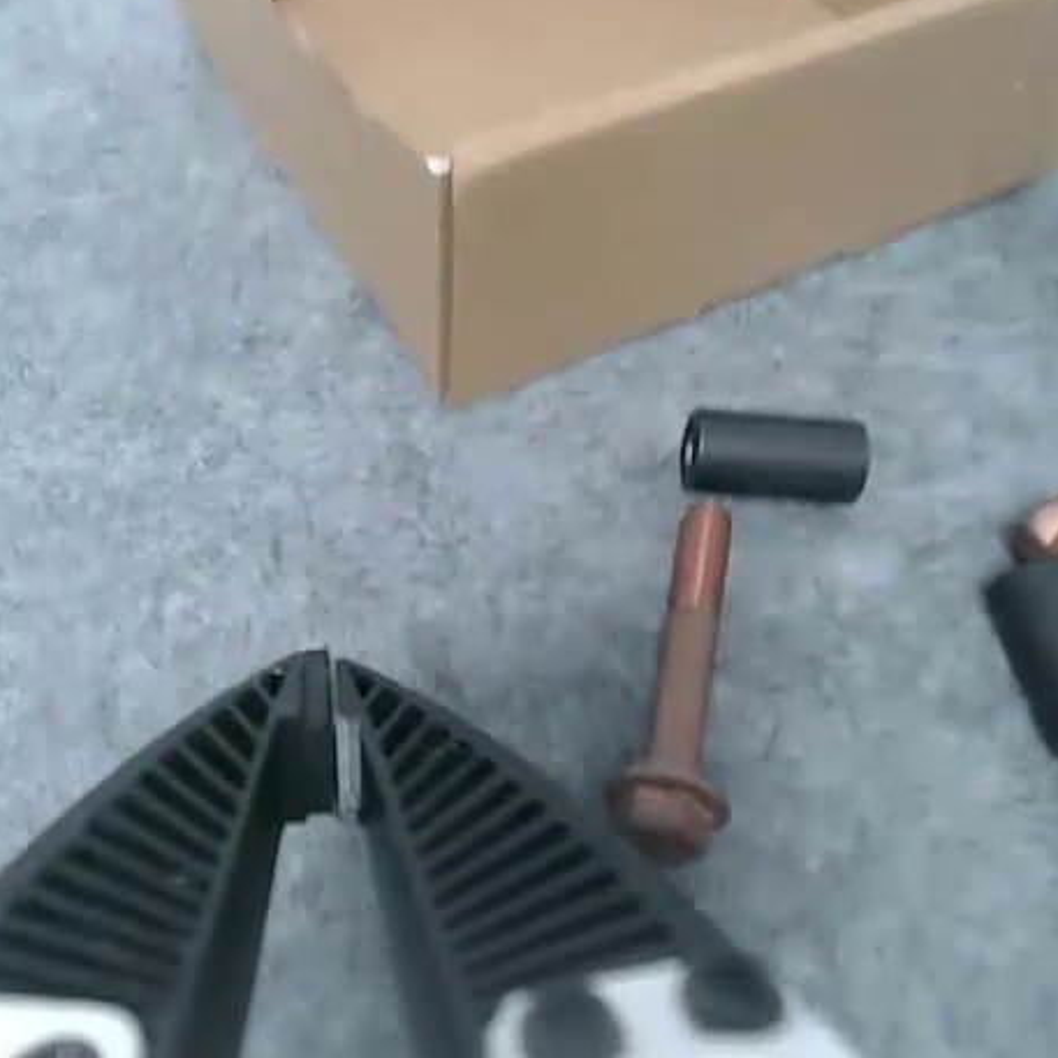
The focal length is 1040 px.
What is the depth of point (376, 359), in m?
0.25
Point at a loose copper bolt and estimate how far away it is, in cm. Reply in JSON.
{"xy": [681, 677], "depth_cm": 19.0}
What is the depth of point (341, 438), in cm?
23.5
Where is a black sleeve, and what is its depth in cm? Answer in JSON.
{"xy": [774, 454], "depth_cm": 21.2}
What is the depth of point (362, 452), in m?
0.23
